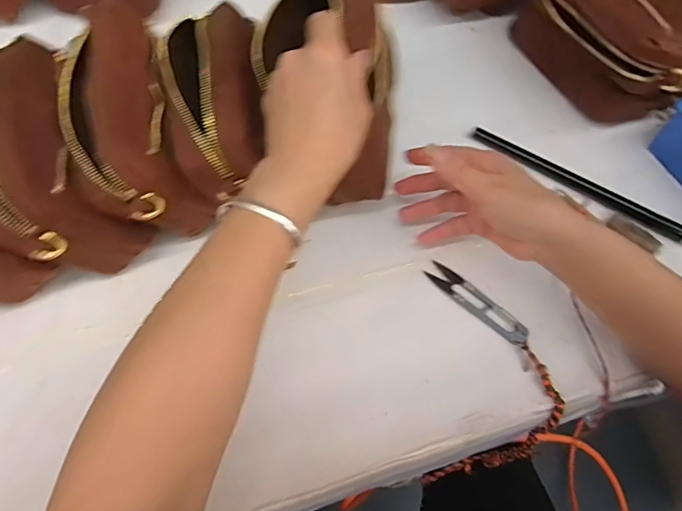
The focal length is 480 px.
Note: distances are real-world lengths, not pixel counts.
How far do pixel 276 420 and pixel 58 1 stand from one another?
1.828 ft

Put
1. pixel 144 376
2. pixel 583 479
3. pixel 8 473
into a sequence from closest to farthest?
pixel 144 376, pixel 8 473, pixel 583 479

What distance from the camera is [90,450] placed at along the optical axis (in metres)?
0.228

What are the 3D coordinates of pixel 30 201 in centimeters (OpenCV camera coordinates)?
(-22.0, -3.8, 34.2)

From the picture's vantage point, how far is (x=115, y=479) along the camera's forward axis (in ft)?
0.713

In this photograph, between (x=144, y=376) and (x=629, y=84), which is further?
(x=629, y=84)

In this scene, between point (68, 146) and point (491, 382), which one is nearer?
point (68, 146)

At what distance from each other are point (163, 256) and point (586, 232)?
344 millimetres

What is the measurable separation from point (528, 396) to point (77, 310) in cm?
38.2

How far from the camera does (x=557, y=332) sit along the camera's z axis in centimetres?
42.1

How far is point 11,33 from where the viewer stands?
0.587 meters

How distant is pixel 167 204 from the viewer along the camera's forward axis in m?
0.378

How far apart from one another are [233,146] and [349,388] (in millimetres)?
205

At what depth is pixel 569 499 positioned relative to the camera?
1012 mm

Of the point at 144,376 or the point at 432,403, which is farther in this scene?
the point at 432,403

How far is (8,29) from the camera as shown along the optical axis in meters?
0.585

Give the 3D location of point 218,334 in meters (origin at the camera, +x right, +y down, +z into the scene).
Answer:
(-0.065, 0.042, 0.258)

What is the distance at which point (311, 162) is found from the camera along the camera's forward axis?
301 millimetres

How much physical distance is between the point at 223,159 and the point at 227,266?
123mm

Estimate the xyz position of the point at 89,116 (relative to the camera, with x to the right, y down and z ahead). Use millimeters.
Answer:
(-188, -104, 361)

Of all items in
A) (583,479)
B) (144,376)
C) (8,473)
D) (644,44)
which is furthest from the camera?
(583,479)

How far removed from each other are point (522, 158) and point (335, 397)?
12.62 inches

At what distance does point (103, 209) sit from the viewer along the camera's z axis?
1.190 feet
